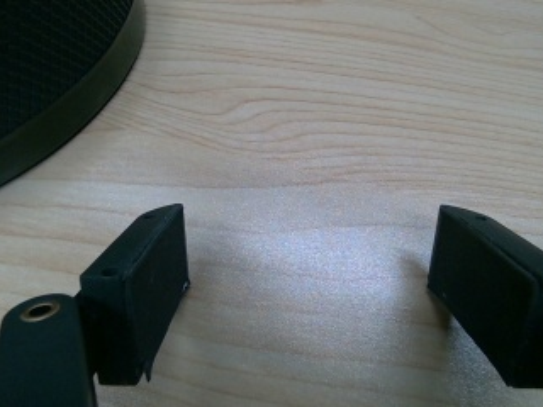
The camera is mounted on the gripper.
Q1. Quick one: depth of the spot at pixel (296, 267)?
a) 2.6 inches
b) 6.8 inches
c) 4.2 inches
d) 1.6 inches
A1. c

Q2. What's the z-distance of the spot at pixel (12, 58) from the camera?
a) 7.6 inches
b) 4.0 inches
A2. b

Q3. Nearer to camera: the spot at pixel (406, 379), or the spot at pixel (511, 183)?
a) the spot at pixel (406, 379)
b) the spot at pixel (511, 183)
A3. a

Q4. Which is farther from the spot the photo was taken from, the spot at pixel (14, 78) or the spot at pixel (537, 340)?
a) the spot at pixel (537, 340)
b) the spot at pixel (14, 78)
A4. b

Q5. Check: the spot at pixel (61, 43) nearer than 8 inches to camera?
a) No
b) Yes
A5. b

